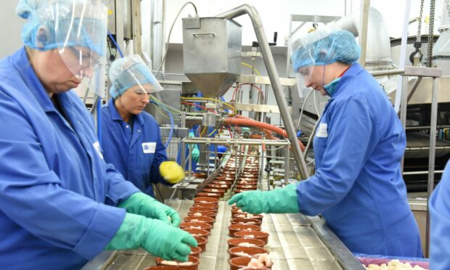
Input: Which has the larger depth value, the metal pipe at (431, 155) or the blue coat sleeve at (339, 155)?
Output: The metal pipe
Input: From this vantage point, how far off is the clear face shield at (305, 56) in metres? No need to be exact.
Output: About 2.3m
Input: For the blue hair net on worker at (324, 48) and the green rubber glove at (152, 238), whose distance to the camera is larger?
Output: The blue hair net on worker
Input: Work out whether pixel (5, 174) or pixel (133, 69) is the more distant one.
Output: Pixel (133, 69)
